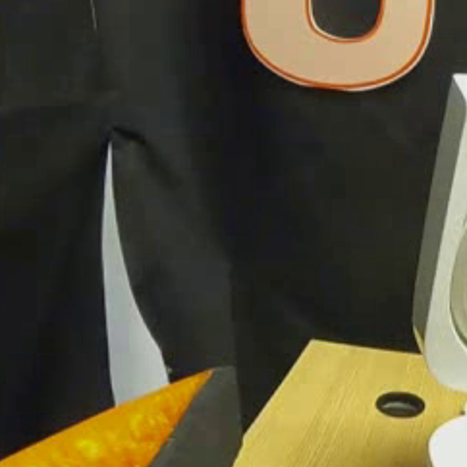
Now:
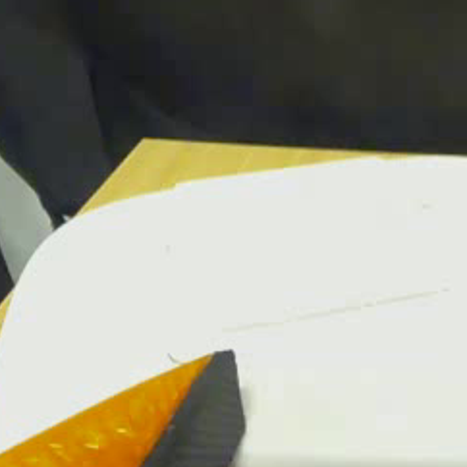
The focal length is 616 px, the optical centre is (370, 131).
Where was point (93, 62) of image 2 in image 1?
[235, 267]
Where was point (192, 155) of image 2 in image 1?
[358, 359]
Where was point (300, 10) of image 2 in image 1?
hidden
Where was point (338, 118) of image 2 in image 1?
out of view
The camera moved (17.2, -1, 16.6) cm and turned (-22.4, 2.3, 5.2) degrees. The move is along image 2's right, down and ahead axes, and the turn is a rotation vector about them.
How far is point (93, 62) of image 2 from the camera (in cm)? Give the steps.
Same point in image 1: (235, 267)
Lens distortion: too large to triangulate
Estimated depth ≈ 81.9 cm
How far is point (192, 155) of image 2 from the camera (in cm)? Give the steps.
Same point in image 1: (358, 359)
Lens distortion: too large to triangulate
Estimated depth ≈ 68.7 cm
